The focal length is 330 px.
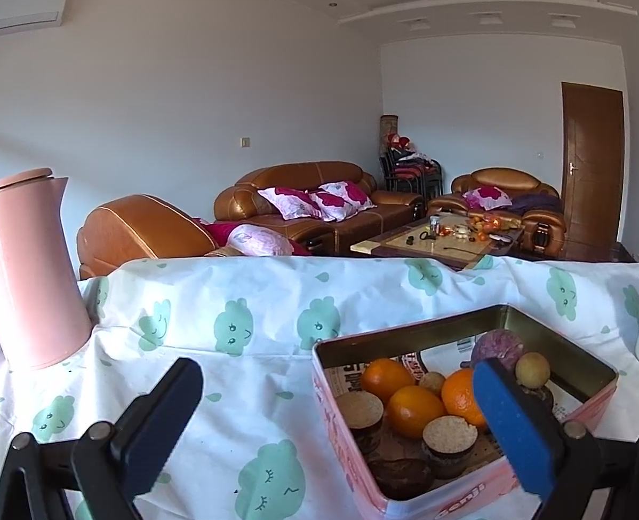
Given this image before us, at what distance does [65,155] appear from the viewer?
163.3 cm

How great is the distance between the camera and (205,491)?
154mm

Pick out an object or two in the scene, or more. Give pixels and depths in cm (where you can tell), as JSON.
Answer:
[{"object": "cloud-print tablecloth", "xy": [250, 410], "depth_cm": 22.7}, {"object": "pink tin", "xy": [400, 505], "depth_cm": 10.8}, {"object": "pink kettle", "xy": [22, 271]}, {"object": "small tan fruit", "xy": [532, 369], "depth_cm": 18.7}, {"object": "purple fruit", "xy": [497, 345], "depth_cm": 21.6}]

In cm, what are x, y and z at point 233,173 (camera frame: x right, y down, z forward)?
(-77.3, -76.9, 278.3)

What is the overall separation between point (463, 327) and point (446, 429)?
0.14 meters

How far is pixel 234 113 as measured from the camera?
2662mm

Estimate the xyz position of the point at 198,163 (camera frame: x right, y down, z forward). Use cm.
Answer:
(-100.8, -79.6, 249.4)

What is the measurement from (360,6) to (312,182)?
2.38 meters

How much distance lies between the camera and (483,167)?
3.82 metres

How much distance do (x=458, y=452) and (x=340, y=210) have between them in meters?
2.72

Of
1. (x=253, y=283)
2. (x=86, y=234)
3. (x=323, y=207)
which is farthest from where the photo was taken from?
(x=323, y=207)

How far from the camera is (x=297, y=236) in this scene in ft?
6.95

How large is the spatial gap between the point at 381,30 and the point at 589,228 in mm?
3867

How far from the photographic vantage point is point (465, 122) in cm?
379.4

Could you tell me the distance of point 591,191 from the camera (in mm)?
3031

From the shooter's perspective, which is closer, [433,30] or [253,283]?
[253,283]

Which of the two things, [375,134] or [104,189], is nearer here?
[104,189]

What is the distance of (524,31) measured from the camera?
2.82m
